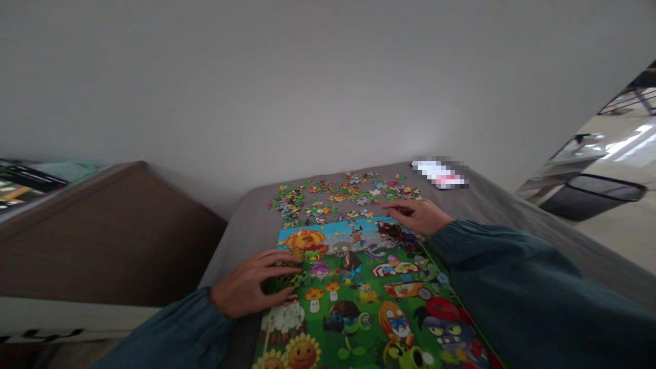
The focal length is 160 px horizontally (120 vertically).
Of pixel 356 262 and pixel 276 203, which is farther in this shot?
pixel 276 203

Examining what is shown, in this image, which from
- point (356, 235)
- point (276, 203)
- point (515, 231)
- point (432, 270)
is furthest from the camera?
point (276, 203)

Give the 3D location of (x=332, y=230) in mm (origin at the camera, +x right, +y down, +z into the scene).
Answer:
(0, 134, 370)

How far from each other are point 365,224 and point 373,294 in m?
0.158

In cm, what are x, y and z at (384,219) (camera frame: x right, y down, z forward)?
(11.9, 10.3, 37.6)

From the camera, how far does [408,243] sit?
318 millimetres

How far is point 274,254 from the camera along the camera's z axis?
0.938 feet

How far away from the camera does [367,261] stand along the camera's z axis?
0.298 meters

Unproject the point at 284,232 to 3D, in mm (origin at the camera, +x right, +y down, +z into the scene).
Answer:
(-112, 145, 381)

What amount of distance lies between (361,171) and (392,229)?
0.270 meters

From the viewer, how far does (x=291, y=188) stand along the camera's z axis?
0.523m

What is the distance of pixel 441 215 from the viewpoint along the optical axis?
273mm

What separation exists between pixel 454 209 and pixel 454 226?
0.482 feet

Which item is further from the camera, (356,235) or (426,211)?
(356,235)

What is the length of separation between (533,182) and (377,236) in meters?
1.538

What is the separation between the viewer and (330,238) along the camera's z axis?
1.153ft

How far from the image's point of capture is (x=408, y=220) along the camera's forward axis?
0.949ft

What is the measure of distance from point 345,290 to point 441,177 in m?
0.437

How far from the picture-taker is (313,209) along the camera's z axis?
427mm

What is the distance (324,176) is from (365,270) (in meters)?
0.369

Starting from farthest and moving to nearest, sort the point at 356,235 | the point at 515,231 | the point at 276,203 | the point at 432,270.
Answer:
the point at 276,203 → the point at 356,235 → the point at 432,270 → the point at 515,231

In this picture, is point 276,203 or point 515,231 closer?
point 515,231

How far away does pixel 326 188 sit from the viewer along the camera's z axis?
1.635 feet
